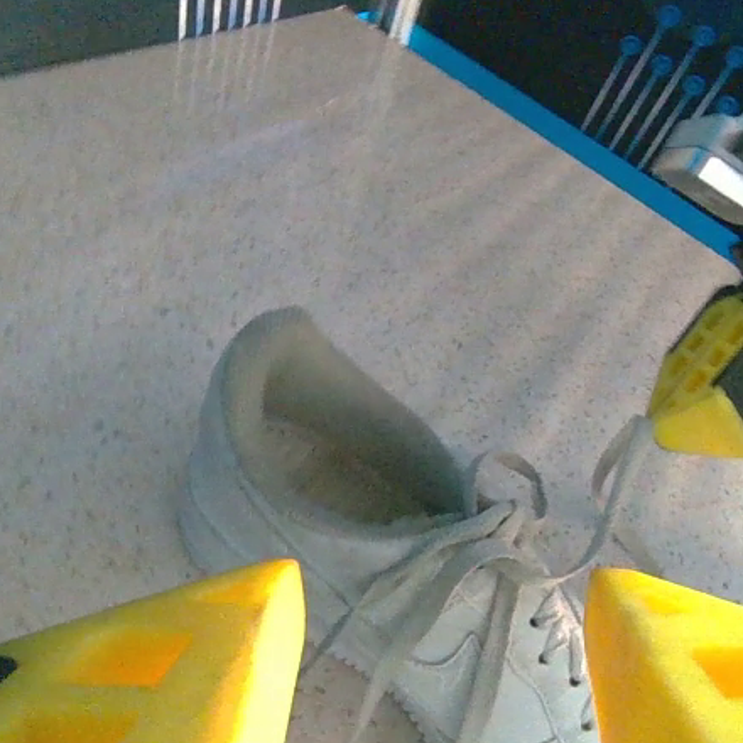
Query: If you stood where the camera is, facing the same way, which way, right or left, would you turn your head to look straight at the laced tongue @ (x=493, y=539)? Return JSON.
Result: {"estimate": "right"}
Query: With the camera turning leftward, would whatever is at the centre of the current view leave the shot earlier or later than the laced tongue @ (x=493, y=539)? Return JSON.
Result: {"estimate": "later"}
